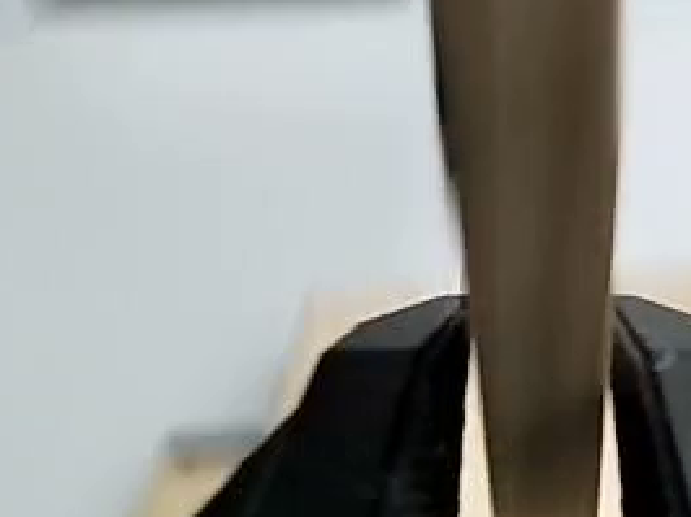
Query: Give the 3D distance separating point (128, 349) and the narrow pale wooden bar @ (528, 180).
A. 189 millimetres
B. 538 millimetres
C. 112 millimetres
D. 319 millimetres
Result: A
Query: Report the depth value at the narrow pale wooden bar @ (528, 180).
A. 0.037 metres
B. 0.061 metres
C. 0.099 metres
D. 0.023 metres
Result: B
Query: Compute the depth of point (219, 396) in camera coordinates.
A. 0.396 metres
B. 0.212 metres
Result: B
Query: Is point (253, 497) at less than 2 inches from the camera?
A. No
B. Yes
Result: A
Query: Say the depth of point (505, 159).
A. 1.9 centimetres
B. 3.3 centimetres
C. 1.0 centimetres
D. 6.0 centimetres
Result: D
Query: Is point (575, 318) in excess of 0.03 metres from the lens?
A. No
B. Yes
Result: B
